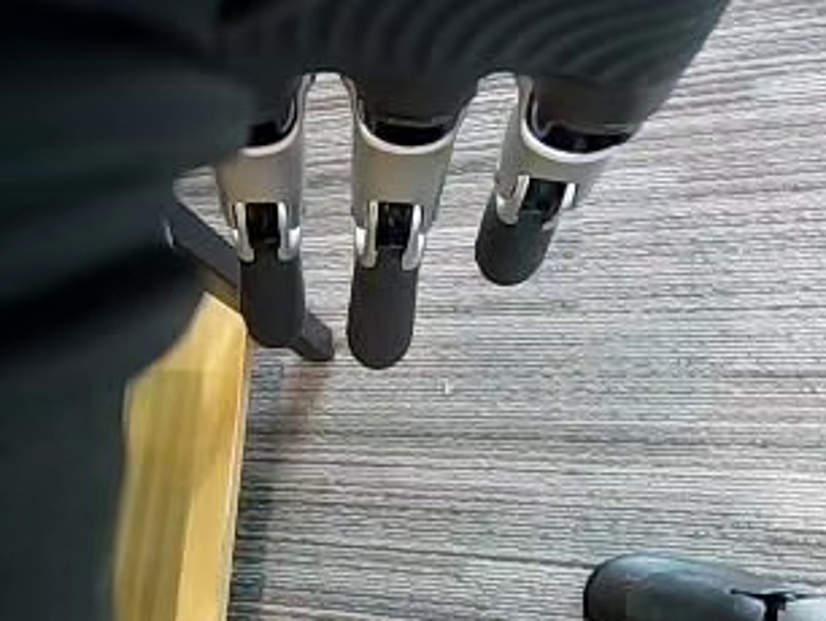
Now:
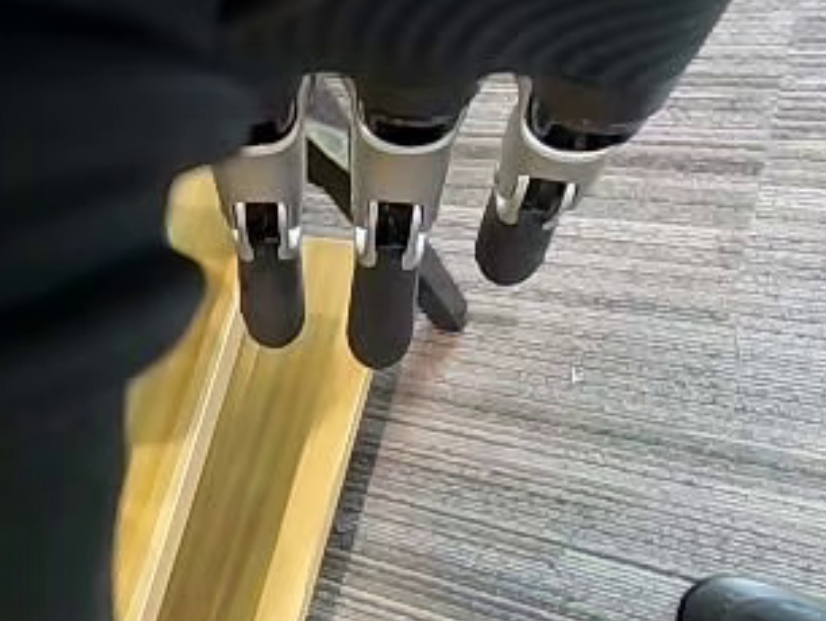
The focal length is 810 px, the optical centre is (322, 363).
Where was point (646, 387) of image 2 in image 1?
[516, 385]
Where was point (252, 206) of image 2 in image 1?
on the gripper
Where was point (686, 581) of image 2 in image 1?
[586, 569]
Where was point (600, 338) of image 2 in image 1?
[465, 345]
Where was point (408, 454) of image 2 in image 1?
[302, 492]
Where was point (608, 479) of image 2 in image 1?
[497, 481]
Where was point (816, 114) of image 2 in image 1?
hidden
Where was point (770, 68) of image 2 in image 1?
hidden
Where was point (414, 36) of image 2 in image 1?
on the gripper
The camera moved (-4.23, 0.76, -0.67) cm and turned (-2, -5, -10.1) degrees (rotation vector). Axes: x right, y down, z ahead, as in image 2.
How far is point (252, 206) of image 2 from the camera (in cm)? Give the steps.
Match in image 1: it moves with the camera, so can't triangulate
Depth ≈ 13.6 cm
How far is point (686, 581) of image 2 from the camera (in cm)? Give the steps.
Match in image 1: (586, 569)
Lens distortion: small
With the camera's turn undone = (586, 569) rotated by (2, 5, 10.1) degrees = (624, 595)
Shift in x = 624 − 686 = -62 px
Pixels from centre = 624 − 322 = 302 px
Depth = (focal length × move right − pixels from centre × move ahead) ÷ shift = (810 × (-4.23) − 302 × (-0.67)) ÷ (-62) = (-3426.3 − (-202.34)) ÷ (-62) = -3223.96 ÷ (-62) = 52.0 cm
